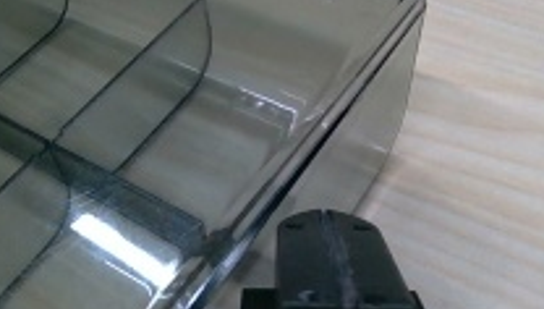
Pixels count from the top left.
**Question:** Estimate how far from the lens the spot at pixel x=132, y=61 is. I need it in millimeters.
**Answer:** Roughly 188 mm.

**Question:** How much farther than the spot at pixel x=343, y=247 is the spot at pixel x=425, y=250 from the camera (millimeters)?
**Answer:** Roughly 50 mm.

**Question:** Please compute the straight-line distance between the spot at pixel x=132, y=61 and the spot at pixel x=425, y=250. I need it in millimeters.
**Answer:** About 111 mm.

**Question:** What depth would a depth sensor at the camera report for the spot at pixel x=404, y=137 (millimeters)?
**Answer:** 160 mm or so.

